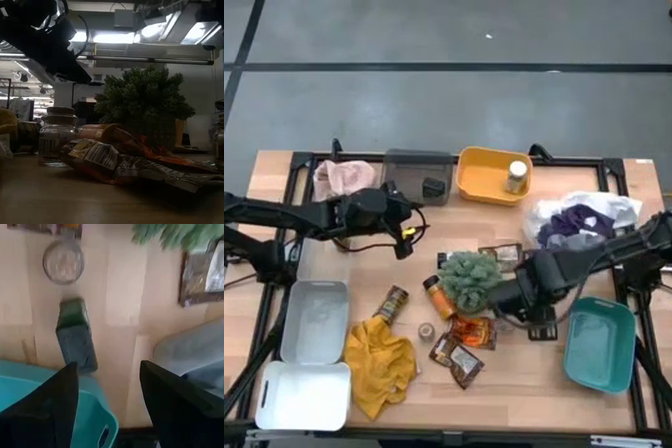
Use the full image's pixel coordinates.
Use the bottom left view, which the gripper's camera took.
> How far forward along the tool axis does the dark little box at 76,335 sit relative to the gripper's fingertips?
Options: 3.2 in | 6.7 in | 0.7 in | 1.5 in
3.2 in
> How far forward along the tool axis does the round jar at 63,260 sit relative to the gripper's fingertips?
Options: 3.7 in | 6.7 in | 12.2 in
3.7 in
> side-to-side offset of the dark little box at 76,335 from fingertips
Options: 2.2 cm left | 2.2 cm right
2.2 cm left
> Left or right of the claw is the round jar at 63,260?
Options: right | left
left
